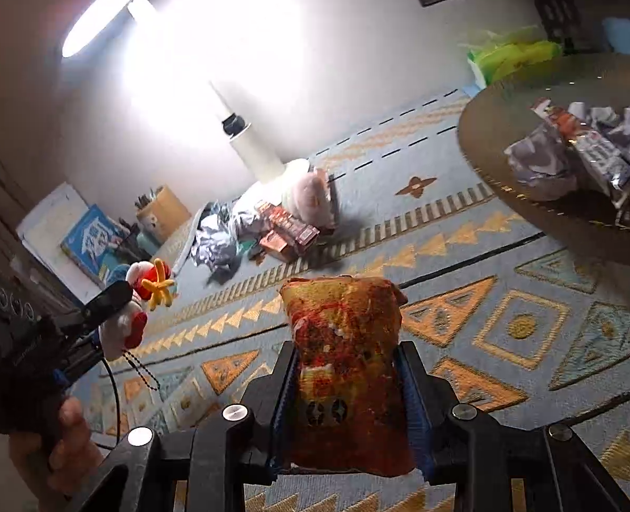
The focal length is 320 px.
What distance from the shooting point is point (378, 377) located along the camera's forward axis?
9.7 centimetres

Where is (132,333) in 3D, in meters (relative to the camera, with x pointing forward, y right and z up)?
(0.215, -0.141, -0.057)

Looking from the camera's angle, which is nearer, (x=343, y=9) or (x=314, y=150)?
(x=343, y=9)

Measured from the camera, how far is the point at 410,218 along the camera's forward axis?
0.287 metres

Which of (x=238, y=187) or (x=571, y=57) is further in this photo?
(x=238, y=187)

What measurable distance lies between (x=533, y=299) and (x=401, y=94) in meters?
0.425

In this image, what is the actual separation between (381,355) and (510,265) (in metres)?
0.144

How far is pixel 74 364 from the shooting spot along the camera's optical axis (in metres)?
0.220

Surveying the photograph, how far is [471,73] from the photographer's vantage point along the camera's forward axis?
0.420 m

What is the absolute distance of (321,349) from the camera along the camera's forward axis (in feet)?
0.343

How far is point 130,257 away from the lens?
2.281 ft

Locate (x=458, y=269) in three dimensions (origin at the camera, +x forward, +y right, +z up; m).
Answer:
(0.215, 0.102, -0.009)

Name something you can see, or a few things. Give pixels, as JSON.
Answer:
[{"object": "brown woven basket", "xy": [552, 206]}]

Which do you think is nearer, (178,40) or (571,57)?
(571,57)

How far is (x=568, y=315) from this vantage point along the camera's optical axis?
14.1 cm

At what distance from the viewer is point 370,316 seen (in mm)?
110

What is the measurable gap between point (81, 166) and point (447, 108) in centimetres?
78.8

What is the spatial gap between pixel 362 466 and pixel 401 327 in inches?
5.38
